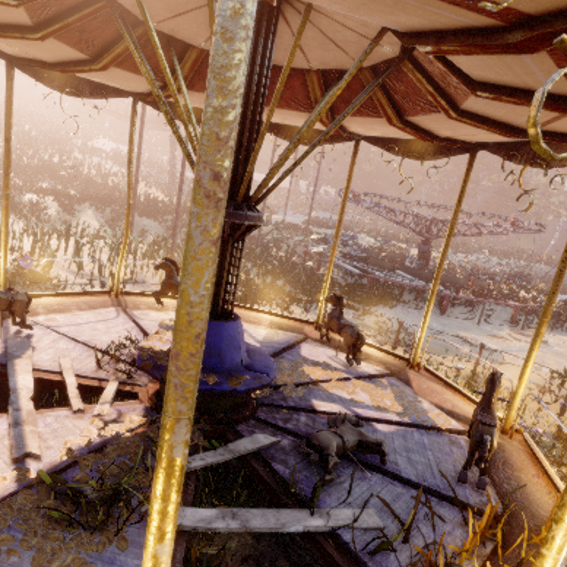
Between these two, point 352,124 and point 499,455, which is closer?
point 499,455

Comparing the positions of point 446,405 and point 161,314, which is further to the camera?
point 161,314

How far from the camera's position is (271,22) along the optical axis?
452 cm

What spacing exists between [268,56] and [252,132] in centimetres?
69

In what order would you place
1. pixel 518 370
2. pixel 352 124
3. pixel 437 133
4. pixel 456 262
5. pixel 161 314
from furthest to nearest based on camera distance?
pixel 456 262
pixel 518 370
pixel 161 314
pixel 352 124
pixel 437 133

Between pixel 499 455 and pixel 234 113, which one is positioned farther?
pixel 499 455

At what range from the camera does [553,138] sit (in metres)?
5.01

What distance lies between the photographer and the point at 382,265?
23.2m

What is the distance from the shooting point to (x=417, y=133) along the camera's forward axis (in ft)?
20.3

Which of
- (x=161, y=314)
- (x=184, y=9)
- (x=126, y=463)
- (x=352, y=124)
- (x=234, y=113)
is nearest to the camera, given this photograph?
(x=234, y=113)

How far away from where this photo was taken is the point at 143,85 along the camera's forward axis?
21.0 feet

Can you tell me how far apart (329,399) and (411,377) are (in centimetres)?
180

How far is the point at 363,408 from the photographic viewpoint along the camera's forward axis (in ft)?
19.5

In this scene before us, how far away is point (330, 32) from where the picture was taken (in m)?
4.98

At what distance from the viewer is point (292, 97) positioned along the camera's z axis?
21.1 feet

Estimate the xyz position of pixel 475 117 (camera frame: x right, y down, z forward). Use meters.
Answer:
(1.87, -1.61, 4.89)

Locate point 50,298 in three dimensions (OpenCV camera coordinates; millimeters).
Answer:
(-3867, 269, 7457)

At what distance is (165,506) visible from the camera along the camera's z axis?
1.47 meters

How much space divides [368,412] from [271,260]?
800 inches

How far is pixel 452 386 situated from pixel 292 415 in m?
2.86

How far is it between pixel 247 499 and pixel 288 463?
1016 millimetres

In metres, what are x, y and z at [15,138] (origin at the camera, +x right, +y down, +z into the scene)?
(-20.43, -10.94, 34.87)

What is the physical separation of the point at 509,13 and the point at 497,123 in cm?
275
